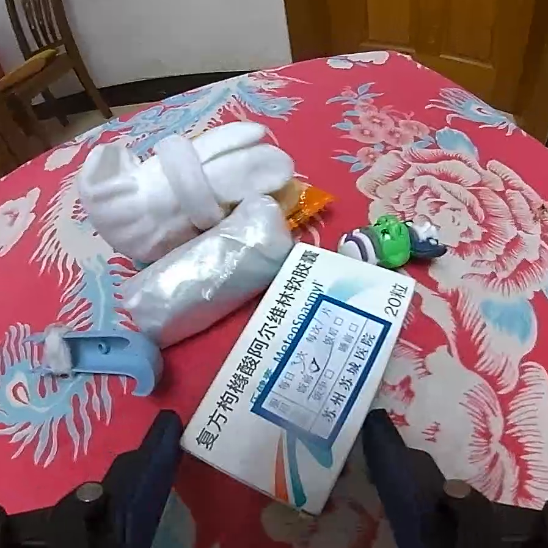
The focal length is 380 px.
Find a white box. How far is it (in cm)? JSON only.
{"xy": [280, 417], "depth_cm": 11.3}
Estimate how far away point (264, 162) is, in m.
0.138
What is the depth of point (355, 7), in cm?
102.5
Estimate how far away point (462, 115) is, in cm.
22.3
